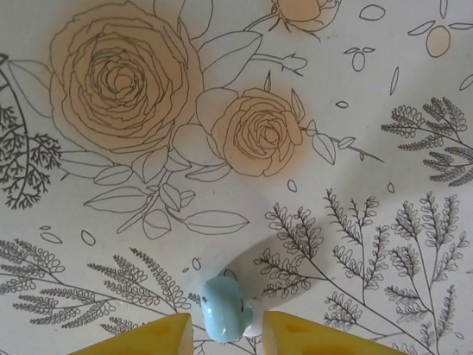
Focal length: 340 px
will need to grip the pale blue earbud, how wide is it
The pale blue earbud has a width of 0.5 inches.
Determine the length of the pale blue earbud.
The overall length of the pale blue earbud works out to 0.8 inches.
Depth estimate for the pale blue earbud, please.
The estimated depth of the pale blue earbud from the camera is 4.1 inches.
